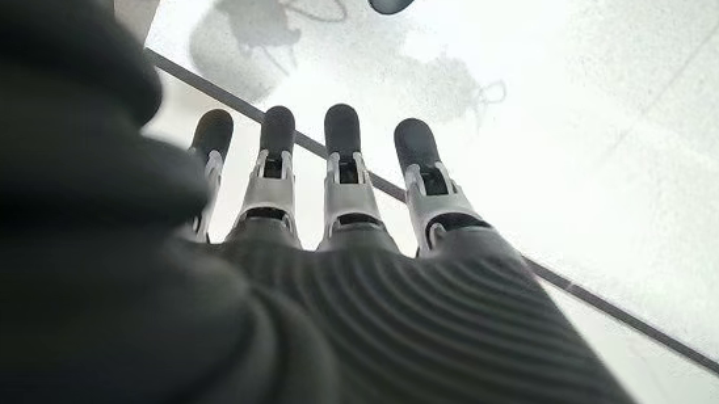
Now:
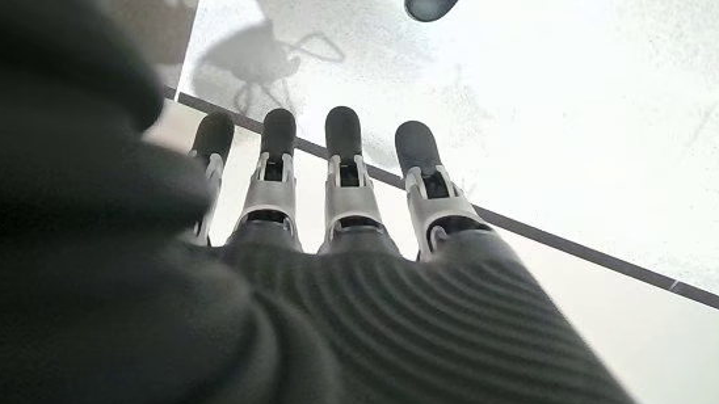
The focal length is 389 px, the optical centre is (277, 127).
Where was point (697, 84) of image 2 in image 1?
[617, 108]
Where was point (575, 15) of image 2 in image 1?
[519, 28]
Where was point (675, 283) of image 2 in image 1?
[570, 285]
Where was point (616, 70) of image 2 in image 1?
[546, 84]
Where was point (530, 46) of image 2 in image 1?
[475, 52]
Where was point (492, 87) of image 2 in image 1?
[436, 85]
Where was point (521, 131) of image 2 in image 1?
[455, 129]
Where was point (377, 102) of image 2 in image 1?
[330, 85]
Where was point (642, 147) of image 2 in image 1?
[558, 158]
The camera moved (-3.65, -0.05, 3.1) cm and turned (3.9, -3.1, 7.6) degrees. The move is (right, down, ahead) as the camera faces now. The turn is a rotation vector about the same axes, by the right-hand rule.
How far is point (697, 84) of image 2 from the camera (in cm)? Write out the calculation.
Match in image 1: (617, 108)
Lens distortion: too large to triangulate
Depth by eye ≈ 47.7 cm
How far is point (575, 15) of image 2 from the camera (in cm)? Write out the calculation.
Match in image 1: (519, 28)
Lens distortion: small
With the camera's turn undone = (519, 28) rotated by (-3.9, 3.1, -7.6) degrees = (530, 20)
Shift in x = 530 - 575 = -45 px
Pixels from centre = 530 - 277 = 253 px
Depth = (focal length * move right - pixels from centre * move ahead) / shift = (389 * (-3.65) - 253 * 3.1) / (-45) = (-1419.85 - 784.3) / (-45) = -2204.15 / (-45) = 49.0 cm
